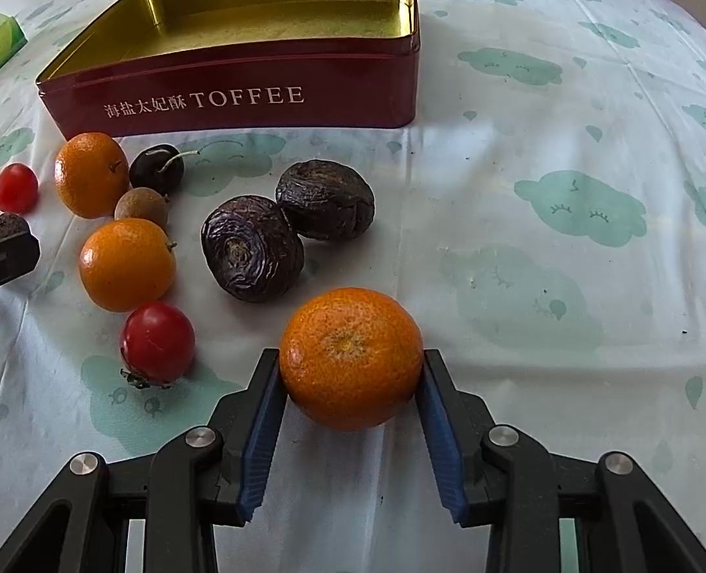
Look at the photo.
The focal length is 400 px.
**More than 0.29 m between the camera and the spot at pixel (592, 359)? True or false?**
False.

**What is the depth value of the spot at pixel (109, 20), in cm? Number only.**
22.1

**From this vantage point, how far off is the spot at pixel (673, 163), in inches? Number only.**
7.1

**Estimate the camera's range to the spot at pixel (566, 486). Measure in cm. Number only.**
6.6

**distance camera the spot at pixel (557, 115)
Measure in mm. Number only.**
196

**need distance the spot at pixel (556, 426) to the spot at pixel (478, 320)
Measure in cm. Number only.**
4.9

